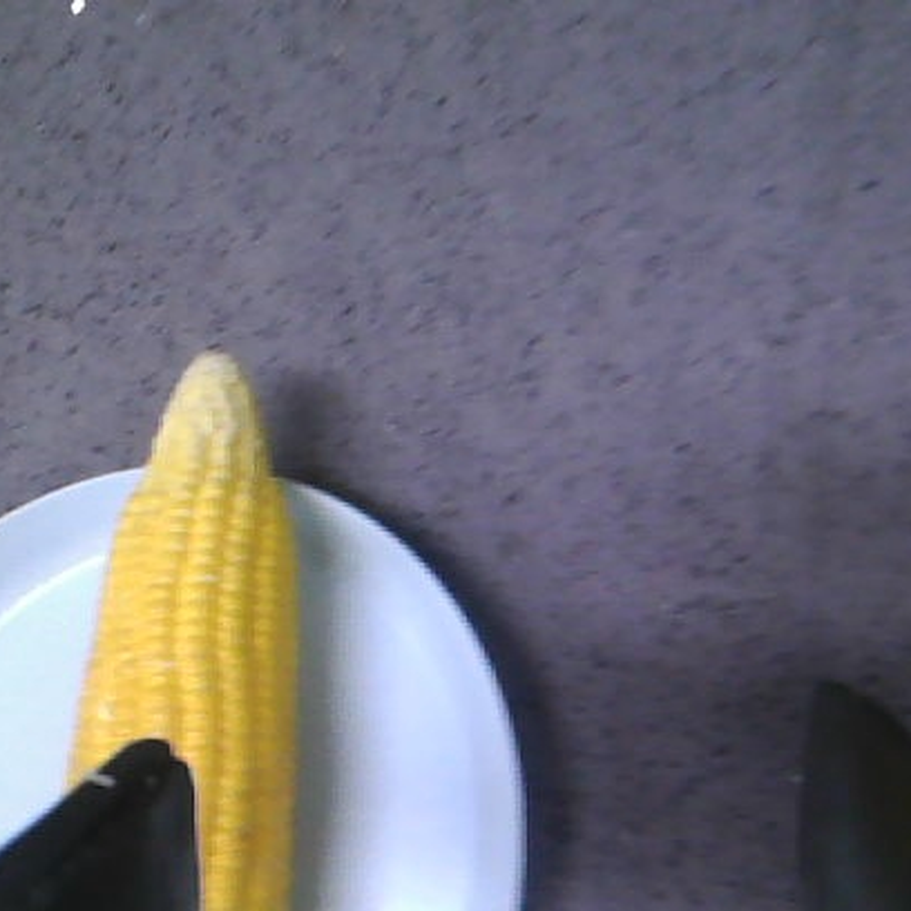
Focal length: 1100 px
How far do I need to slide sideways to line up with the corn located at (195, 641) (centimetres)? Left 6.3 cm.
How far ahead of the fingertips, along the approach axis, is the corn located at (195, 641) (centimetres)? Roughly 10.4 cm.
